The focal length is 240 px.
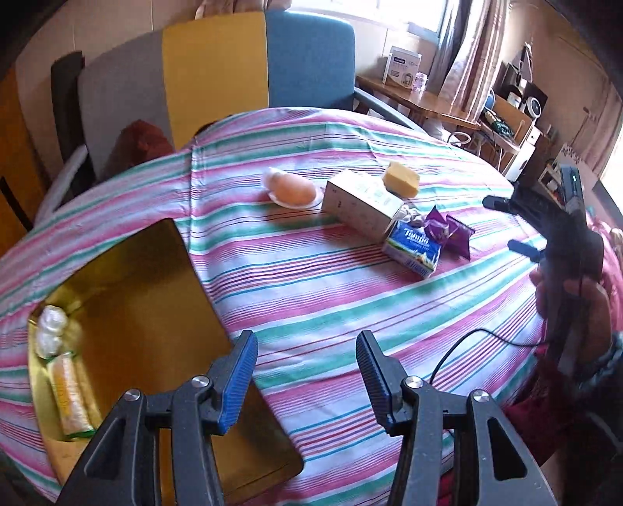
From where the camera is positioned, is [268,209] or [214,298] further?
[268,209]

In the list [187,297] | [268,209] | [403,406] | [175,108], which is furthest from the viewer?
[175,108]

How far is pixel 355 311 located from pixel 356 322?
14mm

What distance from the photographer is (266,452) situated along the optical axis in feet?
0.550

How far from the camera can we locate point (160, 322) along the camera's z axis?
0.735 feet

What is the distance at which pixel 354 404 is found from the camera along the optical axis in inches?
7.72

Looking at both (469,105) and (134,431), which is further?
(469,105)

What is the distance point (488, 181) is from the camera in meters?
0.496

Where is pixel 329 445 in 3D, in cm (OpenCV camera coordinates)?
(2.1, 15.5, 17.3)

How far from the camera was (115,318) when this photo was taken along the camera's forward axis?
21.8 centimetres

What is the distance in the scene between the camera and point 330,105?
0.812m

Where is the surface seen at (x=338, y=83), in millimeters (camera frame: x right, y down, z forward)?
(133, -769, 746)

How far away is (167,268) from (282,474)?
0.848ft

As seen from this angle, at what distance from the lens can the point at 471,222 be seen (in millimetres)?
376

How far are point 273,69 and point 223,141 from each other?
559 millimetres

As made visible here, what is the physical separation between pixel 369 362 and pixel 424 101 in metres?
1.257

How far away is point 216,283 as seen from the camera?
0.845 ft
